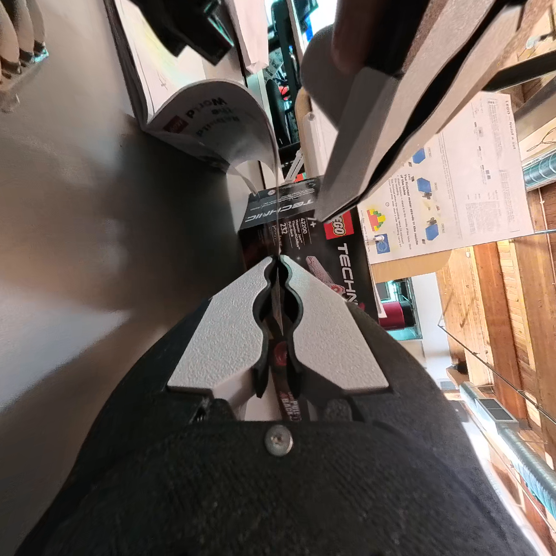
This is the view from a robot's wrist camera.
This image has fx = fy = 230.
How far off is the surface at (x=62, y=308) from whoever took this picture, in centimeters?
10.5 centimeters
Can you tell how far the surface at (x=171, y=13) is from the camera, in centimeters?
5.1 centimeters
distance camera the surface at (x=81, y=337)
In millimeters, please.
110 millimeters
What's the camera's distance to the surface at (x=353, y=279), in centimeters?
25.7 centimeters
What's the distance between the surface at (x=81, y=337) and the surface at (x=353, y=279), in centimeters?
23.0 centimeters
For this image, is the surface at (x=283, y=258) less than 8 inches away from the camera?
yes
